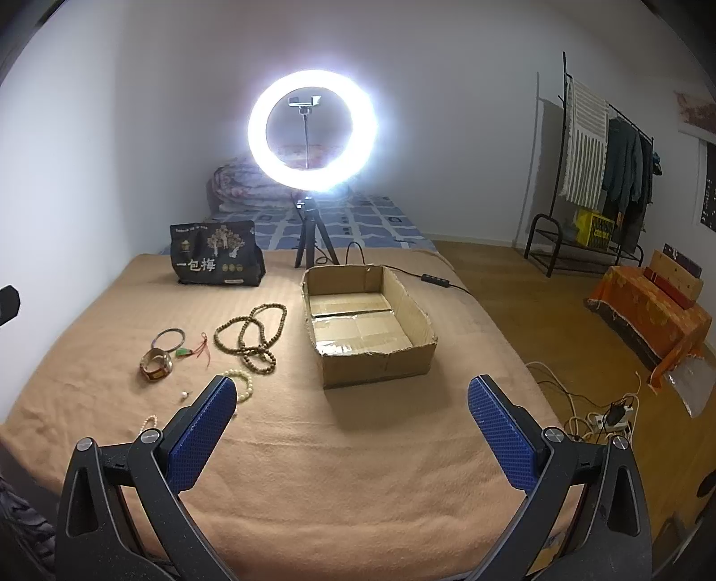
Figure out the depth difference between the spot at pixel 281,168 and the closer spot at pixel 330,351
Round it. Spell it out. -> Ten centimetres.
Figure out the depth difference between the spot at pixel 377,83 and the closer spot at pixel 471,453
Round it. Spell it out. -> One hundred seven centimetres.
Figure out the depth difference between the spot at pixel 480,77 and the closer spot at pixel 312,93
Round it. Spell it out. -> Eighty-six centimetres.
Depth to the spot at pixel 391,483, please. Round it. Spell it out. -> Twenty-five centimetres.
Using depth, how far is the spot at pixel 471,453 from the spot at pixel 330,351? Round it. Spell it out. -> Twenty-five centimetres.
how far away is the spot at pixel 281,168 from the spot at pixel 480,77
Round it. Spell it out. -> One hundred eighty-one centimetres.
Next, the distance between the spot at pixel 391,483 and the spot at pixel 377,83. Round it. Spell it out. -> One hundred ninety centimetres.
